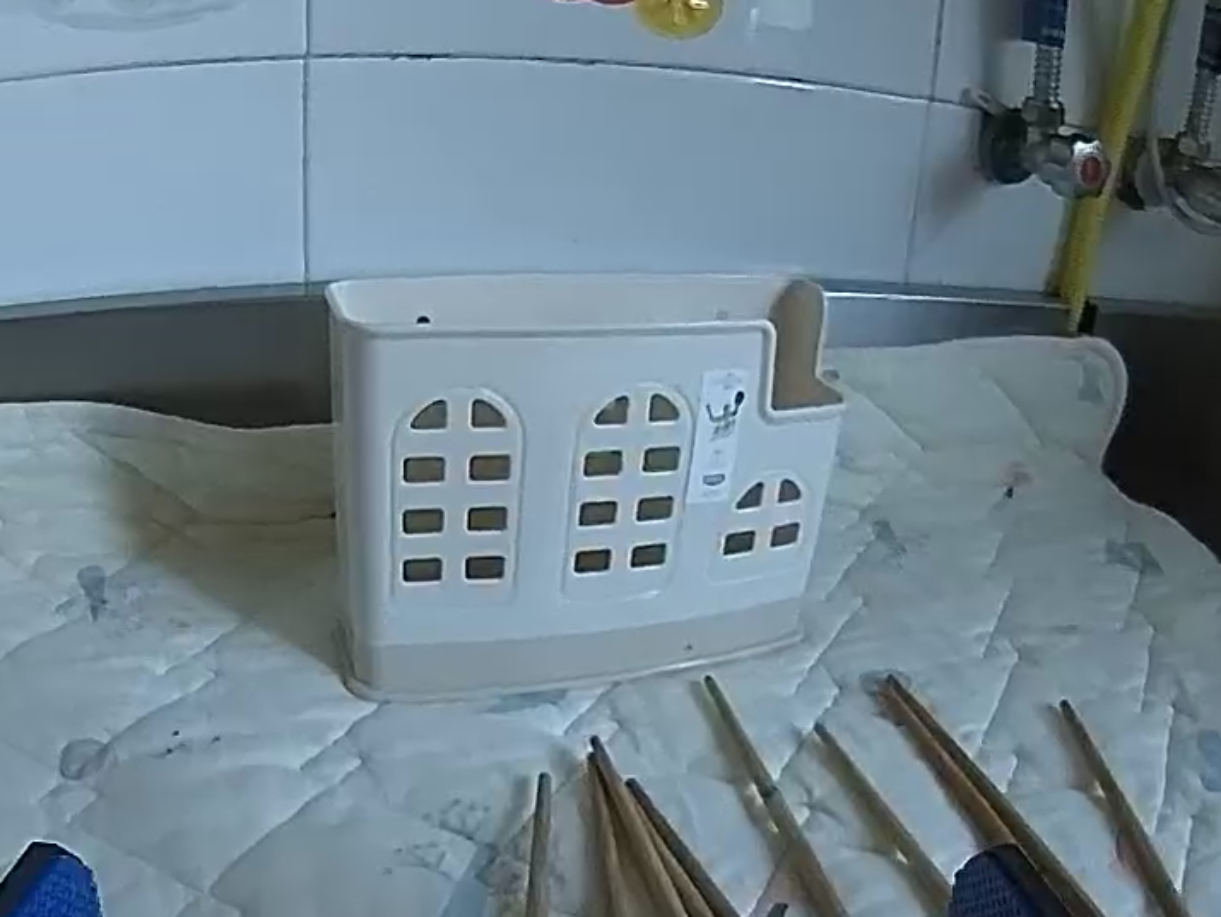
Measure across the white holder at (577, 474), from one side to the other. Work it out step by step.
Physical size ≈ 15.6 cm
Edges: (582, 277), (599, 682)
Size in pixels = √((599 - 582)² + (682 - 277)²) = 405 px
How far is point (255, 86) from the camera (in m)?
0.430
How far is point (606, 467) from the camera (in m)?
0.364
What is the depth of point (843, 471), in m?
0.554
